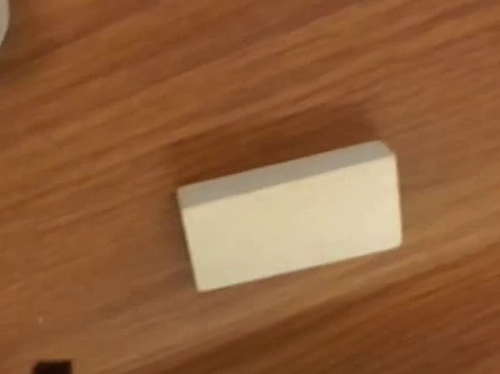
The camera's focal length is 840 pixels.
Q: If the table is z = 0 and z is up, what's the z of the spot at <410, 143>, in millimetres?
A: Its height is 0 millimetres.
